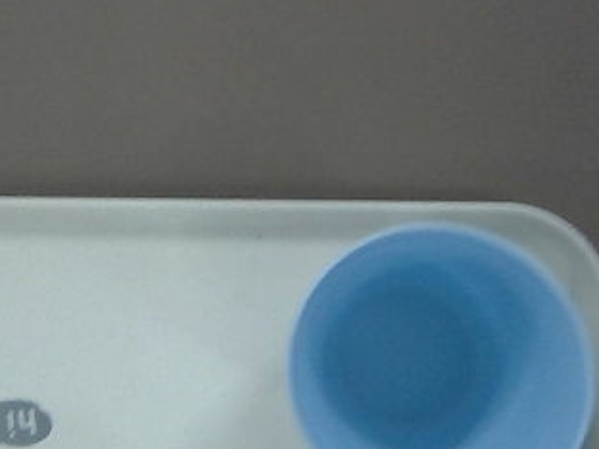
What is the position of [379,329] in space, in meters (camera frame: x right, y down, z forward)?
(0.027, 0.036, 0.309)

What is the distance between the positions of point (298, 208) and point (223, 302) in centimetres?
4.3

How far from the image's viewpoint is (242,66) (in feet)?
1.057

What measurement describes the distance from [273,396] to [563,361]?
100mm

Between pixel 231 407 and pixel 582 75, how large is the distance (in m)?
0.170

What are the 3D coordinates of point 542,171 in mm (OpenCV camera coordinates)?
(85, -19, 316)

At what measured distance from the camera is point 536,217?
1.000 feet

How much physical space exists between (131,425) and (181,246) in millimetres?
64

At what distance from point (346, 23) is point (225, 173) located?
0.070 meters

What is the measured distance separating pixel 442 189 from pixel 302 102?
0.192 feet

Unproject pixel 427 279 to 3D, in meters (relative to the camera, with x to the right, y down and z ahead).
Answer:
(0.043, 0.018, 0.304)

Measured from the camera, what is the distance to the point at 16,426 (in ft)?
1.020

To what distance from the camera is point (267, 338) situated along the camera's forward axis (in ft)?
1.024

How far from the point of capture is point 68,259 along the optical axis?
0.316 m

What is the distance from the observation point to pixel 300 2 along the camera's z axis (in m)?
0.324

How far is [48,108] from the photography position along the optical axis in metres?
0.322

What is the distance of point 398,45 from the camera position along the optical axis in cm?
32.2

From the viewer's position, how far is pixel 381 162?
1.043ft
